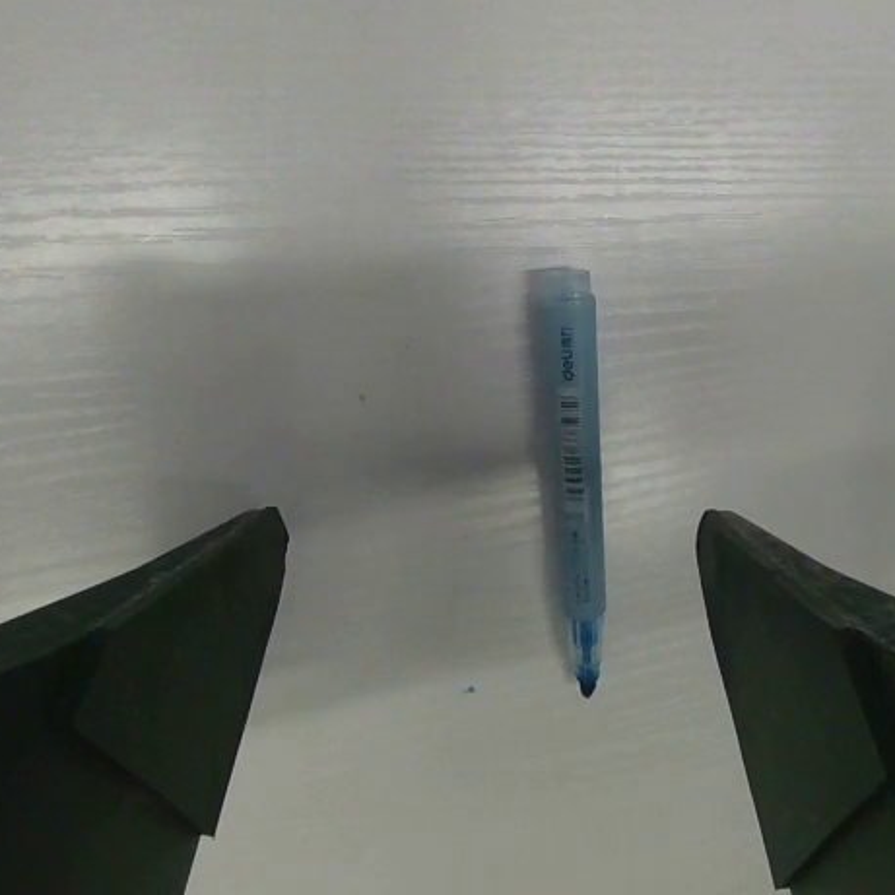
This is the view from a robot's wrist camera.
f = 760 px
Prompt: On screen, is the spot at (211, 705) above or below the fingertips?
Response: Below

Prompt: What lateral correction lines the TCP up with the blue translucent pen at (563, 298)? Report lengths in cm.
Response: Right 1.5 cm

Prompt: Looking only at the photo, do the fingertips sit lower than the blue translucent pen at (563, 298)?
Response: Yes

